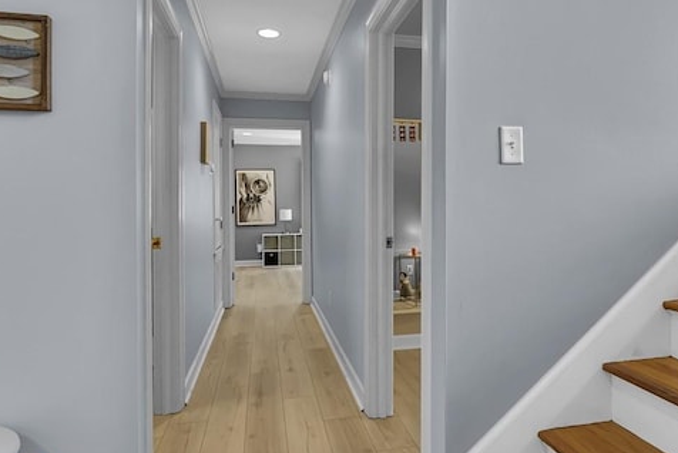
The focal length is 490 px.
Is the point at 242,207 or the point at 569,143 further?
the point at 242,207

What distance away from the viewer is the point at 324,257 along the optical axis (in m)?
4.62

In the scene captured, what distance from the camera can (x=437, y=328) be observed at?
5.18 ft

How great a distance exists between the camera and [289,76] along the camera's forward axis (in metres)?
4.78

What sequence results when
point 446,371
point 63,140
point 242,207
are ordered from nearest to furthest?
point 446,371 → point 63,140 → point 242,207

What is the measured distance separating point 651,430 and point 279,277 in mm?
6590

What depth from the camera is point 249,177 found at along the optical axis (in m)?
9.06

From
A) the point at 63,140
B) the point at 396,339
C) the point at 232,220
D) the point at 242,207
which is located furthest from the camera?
the point at 242,207

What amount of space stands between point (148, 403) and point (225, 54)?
300 cm

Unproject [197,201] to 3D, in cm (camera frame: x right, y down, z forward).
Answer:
(-95, -17, 341)

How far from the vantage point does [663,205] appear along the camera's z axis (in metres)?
1.63

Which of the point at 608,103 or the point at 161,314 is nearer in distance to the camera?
the point at 608,103

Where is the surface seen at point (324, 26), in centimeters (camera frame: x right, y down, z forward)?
(-10, -143, 345)

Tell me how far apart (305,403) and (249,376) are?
24.1 inches

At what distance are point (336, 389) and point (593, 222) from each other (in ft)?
6.56

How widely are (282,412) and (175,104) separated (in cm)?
177

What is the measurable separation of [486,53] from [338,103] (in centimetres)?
218

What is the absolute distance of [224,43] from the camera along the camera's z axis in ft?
12.7

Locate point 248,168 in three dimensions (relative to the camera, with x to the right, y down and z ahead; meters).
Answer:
(-1.64, -1.07, 9.12)

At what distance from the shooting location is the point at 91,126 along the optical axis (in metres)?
1.81

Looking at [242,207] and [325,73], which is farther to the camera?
[242,207]

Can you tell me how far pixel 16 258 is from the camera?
182 centimetres

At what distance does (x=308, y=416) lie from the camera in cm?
272
